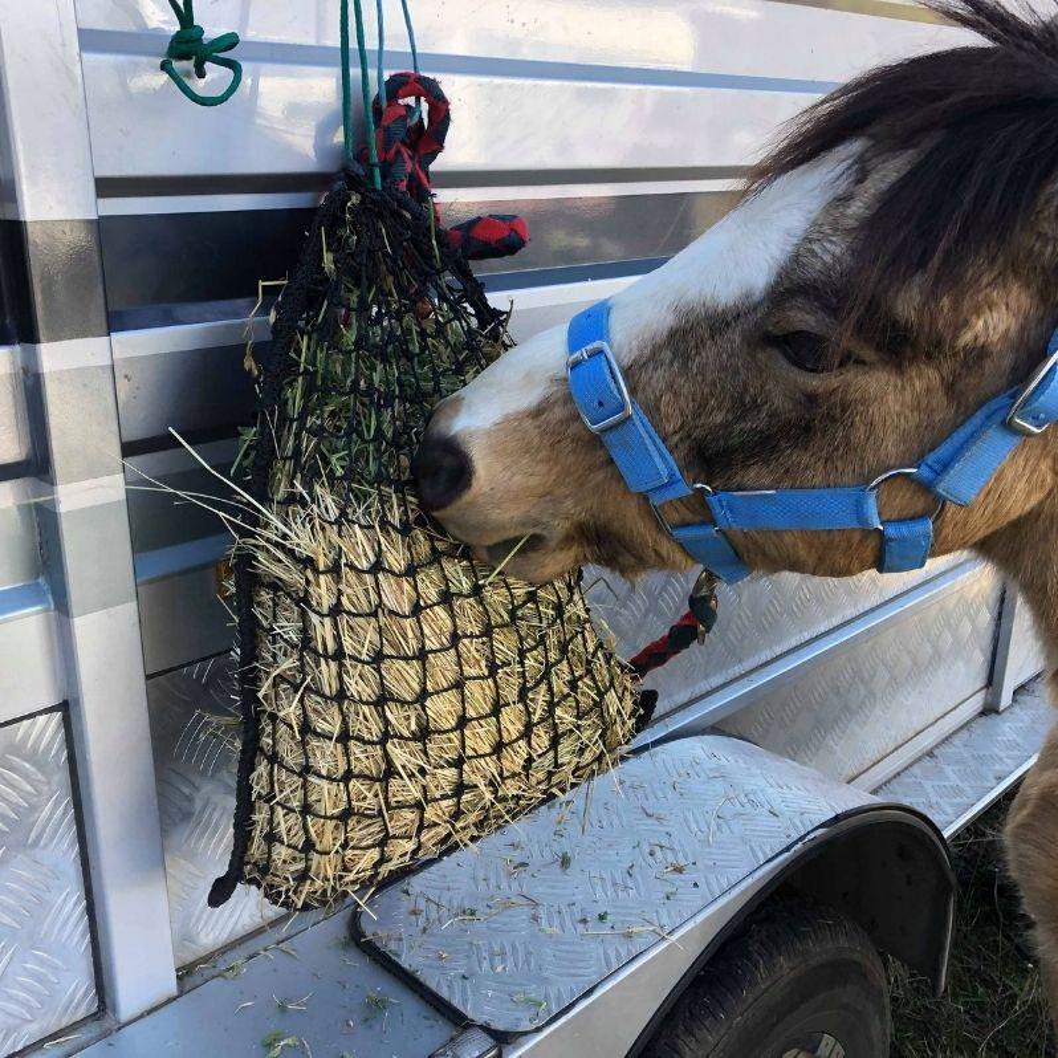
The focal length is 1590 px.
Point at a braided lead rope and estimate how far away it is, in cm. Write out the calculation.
Pixel: (680, 630)
Edge pixels: (637, 678), (715, 578)
Apparent size = √((715 − 637)² + (678 − 578)²) = 127 px
Physical size ≈ 11.6 cm
Depth = focal length × physical size / apparent size = 1590 × 11.6 / 127 = 145.2 cm
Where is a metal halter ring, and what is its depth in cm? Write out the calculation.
Pixel: (906, 475)
Edge pixels: (881, 473), (947, 505)
Apparent size = √((947 − 881)² + (505 − 473)²) = 73 px
Physical size ≈ 5.5 cm
Depth = focal length × physical size / apparent size = 1590 × 5.5 / 73 = 119.8 cm
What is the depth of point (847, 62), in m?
1.796
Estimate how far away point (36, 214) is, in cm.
109.4
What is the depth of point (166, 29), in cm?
113.9
